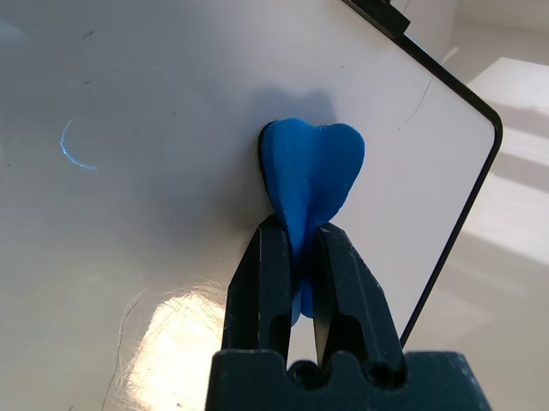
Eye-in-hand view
(1) Please tell me whether pixel [245, 288] or the board seen at [129, 214] is farther from the camera.
Solution: the board seen at [129, 214]
(2) Please tell me whether pixel [349, 149] or pixel [331, 303] is farther from the camera.
Solution: pixel [349, 149]
(3) Please tell me whether pixel [66, 51] or pixel [156, 222] is farther from the camera.
Solution: pixel [156, 222]
(4) Let me know the depth of the eraser seen at [310, 167].
Solution: about 11.5 cm
(5) Along the viewing direction, how far away is pixel [160, 86]?
Solution: about 10.8 cm
(6) Along the viewing direction, how far away is pixel [69, 174]?
Solution: about 10.4 cm
(7) Not the pixel distance, the real one: how far is the board seen at [129, 214] from the eraser seen at [310, 167]?
Solution: about 6.4 cm
(8) For the log: distance between pixel [245, 288] and pixel [349, 149]?
Solution: about 5.9 cm
